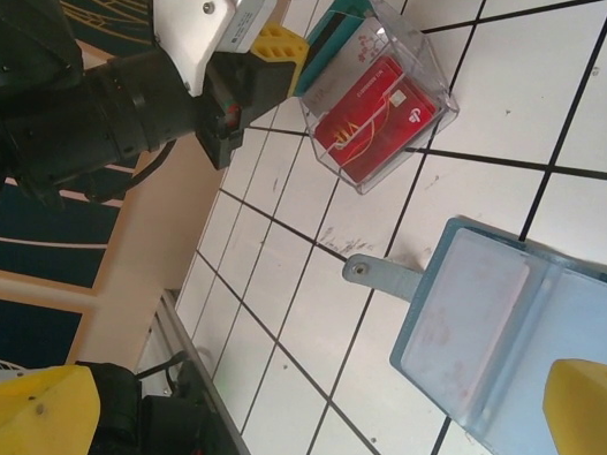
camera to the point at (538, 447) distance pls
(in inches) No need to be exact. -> 8 in.
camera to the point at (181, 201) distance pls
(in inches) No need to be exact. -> 29 in.
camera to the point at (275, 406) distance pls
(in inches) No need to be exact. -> 16 in.
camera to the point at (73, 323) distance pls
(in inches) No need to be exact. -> 29 in.
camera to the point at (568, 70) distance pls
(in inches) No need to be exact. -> 10 in.
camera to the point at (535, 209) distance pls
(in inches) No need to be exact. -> 10 in.
